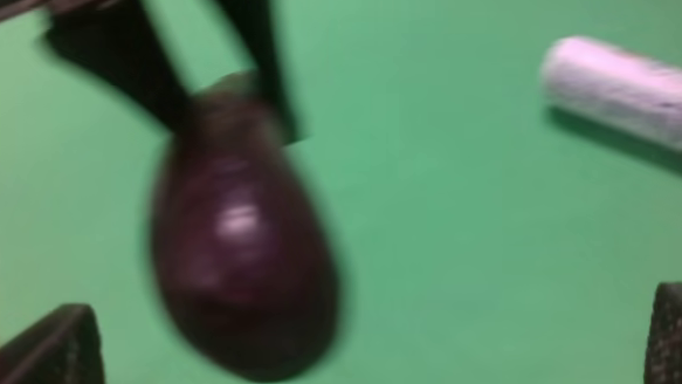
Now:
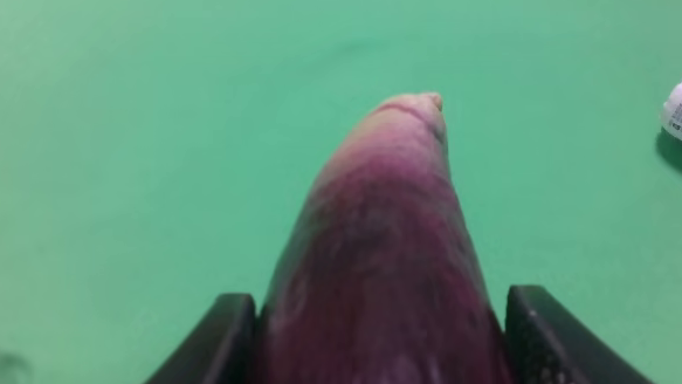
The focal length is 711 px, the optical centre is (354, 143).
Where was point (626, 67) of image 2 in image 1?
[517, 59]
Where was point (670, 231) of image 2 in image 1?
[569, 178]
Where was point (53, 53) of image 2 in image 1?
[39, 128]
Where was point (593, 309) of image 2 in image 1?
[515, 248]
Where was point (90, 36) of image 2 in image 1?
[69, 109]
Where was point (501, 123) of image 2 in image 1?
[422, 119]
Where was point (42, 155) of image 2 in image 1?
[42, 209]
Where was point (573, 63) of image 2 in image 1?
[474, 63]
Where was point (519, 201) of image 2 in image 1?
[445, 176]
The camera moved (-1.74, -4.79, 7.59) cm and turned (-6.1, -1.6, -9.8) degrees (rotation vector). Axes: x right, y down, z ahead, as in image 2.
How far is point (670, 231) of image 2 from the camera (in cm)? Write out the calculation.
In image 1: (569, 178)
Lens distortion: small
Without the rotation = (569, 178) rotated by (6.1, 1.6, 9.8) degrees = (588, 141)
Parallax in y = 141 - 231 = -90 px
Pixels from centre = 141 - 143 = -2 px
Depth = (focal length · move down - pixels from centre · move ahead) / parallax = (711 · (-4.79) - (-2) · 7.59) / (-90) = (-3405.69 - (-15.18)) / (-90) = -3390.51 / (-90) = 37.7 cm
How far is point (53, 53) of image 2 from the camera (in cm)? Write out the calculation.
In image 1: (39, 128)
Lens distortion: small
Without the rotation = (39, 128) rotated by (6.1, 1.6, 9.8) degrees = (72, 1)
Parallax in y = 1 - 53 = -52 px
Pixels from centre = 1 - 143 = -142 px
Depth = (focal length · move down - pixels from centre · move ahead) / parallax = (711 · (-4.79) - (-142) · 7.59) / (-52) = (-3405.69 - (-1077.78)) / (-52) = -2327.91 / (-52) = 44.8 cm
